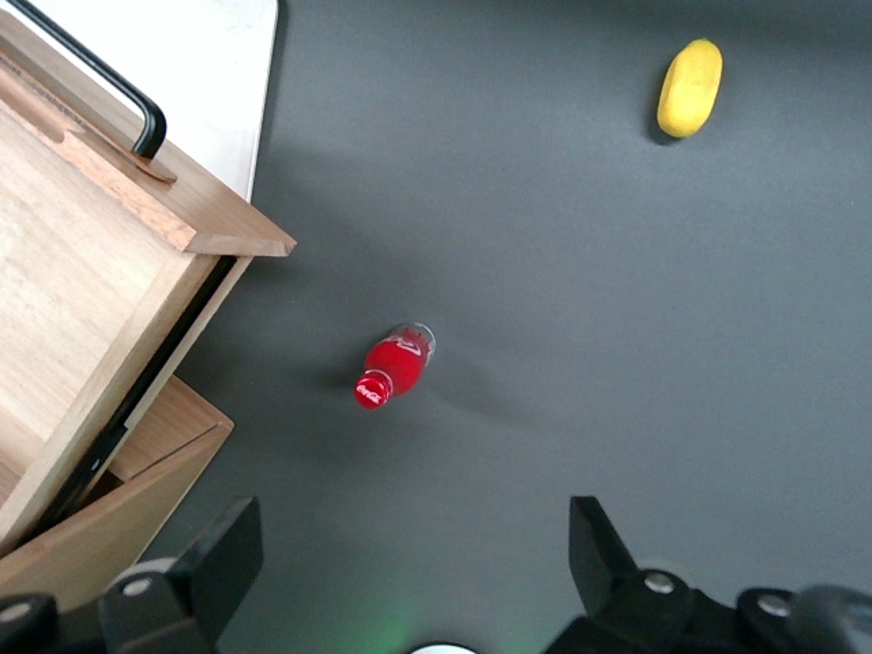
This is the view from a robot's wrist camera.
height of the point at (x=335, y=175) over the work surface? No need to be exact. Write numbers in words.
zero centimetres

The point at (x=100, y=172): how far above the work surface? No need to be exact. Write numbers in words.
thirty-one centimetres

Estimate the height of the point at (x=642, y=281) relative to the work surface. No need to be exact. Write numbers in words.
zero centimetres

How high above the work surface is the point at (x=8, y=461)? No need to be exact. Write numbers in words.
twenty-one centimetres

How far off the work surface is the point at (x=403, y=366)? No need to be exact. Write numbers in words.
thirteen centimetres

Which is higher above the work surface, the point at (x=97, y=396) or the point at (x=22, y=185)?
the point at (x=97, y=396)

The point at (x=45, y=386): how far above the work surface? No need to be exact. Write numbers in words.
twenty-one centimetres

